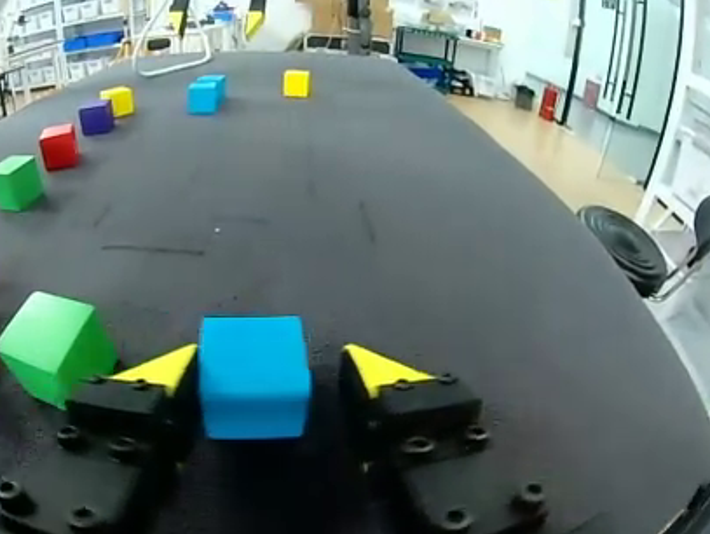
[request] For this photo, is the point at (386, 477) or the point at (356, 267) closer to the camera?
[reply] point at (386, 477)
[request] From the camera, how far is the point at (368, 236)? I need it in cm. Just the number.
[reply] 20.3
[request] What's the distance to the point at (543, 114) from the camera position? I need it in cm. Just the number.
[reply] 397.9
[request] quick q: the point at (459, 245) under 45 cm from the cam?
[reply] yes
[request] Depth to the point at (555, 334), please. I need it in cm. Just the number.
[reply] 15.9
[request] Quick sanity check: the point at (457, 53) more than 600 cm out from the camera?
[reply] no
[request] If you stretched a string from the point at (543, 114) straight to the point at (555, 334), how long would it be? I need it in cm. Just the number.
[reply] 486.6
